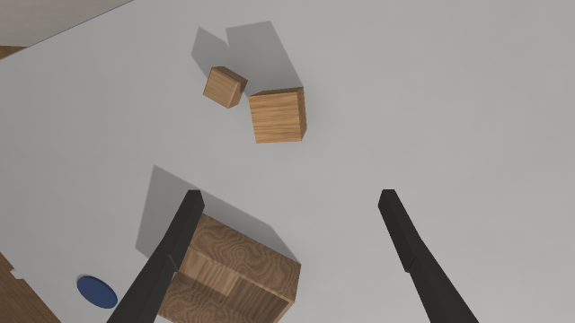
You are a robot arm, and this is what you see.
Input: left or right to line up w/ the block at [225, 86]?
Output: left
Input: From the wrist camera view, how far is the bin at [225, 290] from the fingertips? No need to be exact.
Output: 14 in
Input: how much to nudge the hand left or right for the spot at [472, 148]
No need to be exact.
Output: 7 in right
